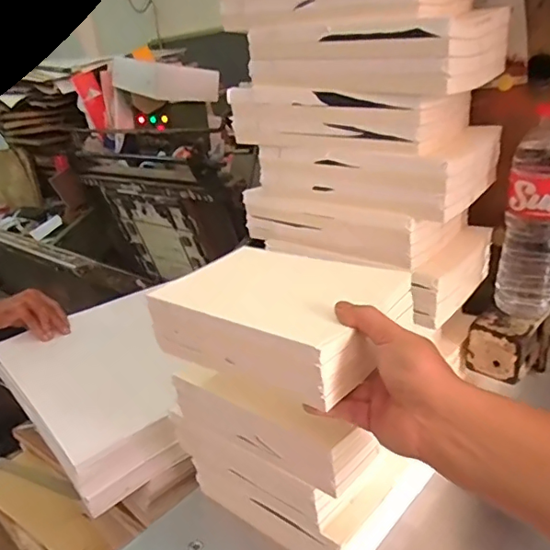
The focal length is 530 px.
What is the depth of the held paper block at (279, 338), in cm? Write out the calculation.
Opposite edges: (162, 286), (411, 325)
Real span ≈ 24.7 cm
Span in the image = sqrt((411 - 162)^2 + (325 - 286)^2) = 252 px
Distance = focal length * real span / span in the image = 530 * 24.7 / 252 = 51.9 cm
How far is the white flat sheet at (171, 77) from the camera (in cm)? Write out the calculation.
Opposite edges: (111, 75), (218, 89)
Real span ≈ 34.1 cm
Span in the image = sqrt((218 - 111)^2 + (89 - 75)^2) = 108 px
Distance = focal length * real span / span in the image = 530 * 34.1 / 108 = 167.3 cm
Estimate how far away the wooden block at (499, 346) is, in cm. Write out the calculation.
Opposite edges: (464, 341), (529, 366)
Real span ≈ 8.0 cm
Span in the image = sqrt((529 - 464)^2 + (366 - 341)^2) = 70 px
Distance = focal length * real span / span in the image = 530 * 8.0 / 70 = 60.6 cm
